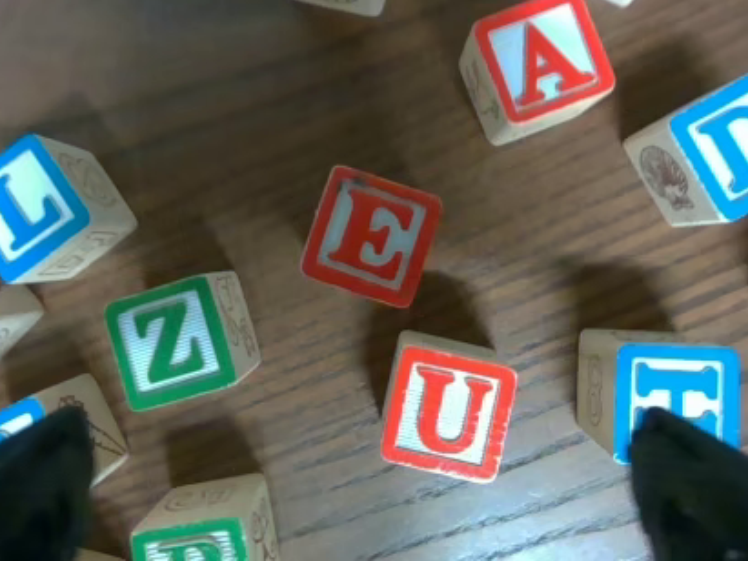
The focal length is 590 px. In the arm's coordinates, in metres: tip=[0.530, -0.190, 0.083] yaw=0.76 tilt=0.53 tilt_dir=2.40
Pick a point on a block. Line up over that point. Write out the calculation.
Block: at (545, 68)
Where the gripper would land: (363, 365)
Offset right in the picture: about 0.046 m
Offset up in the picture: about 0.080 m
Picture right, in the arm's axes = (cos(yaw), sin(yaw)) = (cos(0.76), sin(0.76)) = (0.725, 0.689)
Picture up, in the arm's axes = (-sin(yaw), cos(yaw)) = (-0.689, 0.725)
Move = offset right * picture right + offset up * picture up = 0.046 * (0.725, 0.689) + 0.080 * (-0.689, 0.725) = (-0.022, 0.090) m
Target = tip + move = (0.530, -0.190) + (-0.022, 0.090) = (0.508, -0.100) m
Distance to move = sqrt((-0.022)^2 + 0.090^2) = 0.093 m
Lined up before the move (within 0.02 m)? 0.093 >= 0.02, so no
